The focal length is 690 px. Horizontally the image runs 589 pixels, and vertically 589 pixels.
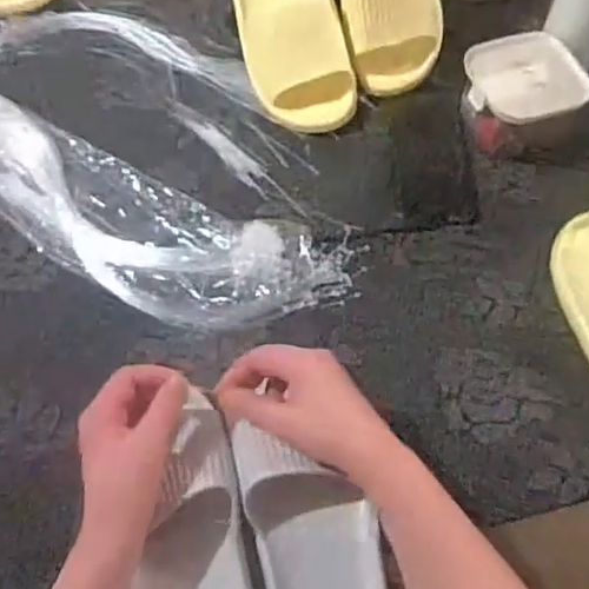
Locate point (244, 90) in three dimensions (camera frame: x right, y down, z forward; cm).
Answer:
(-5.4, -22.1, 77.3)

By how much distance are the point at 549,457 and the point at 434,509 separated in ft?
0.547

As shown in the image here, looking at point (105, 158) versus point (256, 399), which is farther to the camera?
point (105, 158)

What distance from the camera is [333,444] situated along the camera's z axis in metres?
0.493

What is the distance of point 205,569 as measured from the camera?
1.690 feet

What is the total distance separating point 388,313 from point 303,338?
0.084 m

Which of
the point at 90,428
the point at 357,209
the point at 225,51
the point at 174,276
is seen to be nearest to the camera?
the point at 90,428

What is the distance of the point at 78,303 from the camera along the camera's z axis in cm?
66.2

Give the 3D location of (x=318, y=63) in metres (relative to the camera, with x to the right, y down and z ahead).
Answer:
(0.025, -0.240, 0.745)

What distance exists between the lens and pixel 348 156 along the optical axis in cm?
75.2

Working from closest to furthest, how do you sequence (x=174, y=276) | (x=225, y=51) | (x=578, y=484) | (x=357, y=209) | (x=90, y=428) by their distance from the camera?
(x=90, y=428) → (x=578, y=484) → (x=174, y=276) → (x=357, y=209) → (x=225, y=51)

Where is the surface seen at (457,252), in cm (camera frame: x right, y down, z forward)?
(16.0, -4.0, 68.8)

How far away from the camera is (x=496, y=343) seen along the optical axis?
2.101 feet

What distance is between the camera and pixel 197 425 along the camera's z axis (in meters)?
0.547

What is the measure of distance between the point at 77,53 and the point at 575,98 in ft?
1.748

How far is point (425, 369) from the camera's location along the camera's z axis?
62.9 cm

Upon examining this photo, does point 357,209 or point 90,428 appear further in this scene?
point 357,209

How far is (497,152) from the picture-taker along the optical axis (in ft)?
2.413

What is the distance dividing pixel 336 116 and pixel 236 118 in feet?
0.352

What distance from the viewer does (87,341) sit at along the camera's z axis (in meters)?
0.663

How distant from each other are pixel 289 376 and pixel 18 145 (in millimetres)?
409

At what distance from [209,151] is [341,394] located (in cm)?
34.3

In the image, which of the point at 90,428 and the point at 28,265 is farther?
the point at 28,265
